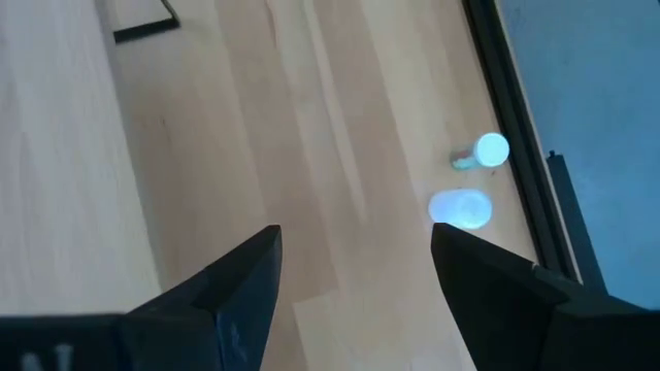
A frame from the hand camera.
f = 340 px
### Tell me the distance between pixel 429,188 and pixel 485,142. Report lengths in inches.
approx. 2.9 inches

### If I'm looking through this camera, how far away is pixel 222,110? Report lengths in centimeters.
approx. 32.2 centimeters

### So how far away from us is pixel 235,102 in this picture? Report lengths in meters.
approx. 0.323 meters

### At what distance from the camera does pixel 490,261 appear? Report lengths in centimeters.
approx. 7.8 centimeters

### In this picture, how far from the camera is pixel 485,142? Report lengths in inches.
approx. 10.4 inches

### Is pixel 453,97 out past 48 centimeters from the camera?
nope

